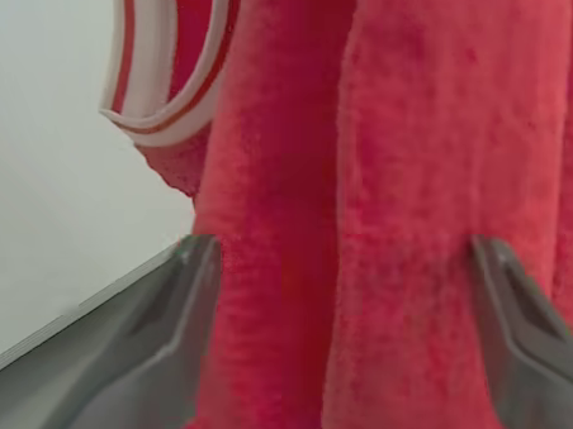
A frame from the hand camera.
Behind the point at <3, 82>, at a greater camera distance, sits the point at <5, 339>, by 4.2 in.
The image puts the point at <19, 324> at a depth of 24.4 in.
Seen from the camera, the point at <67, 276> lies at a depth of 25.4 in.
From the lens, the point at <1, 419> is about 25.8 in away.
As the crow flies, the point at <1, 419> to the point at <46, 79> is 14.1 in.
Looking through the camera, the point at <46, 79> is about 21.1 in away.
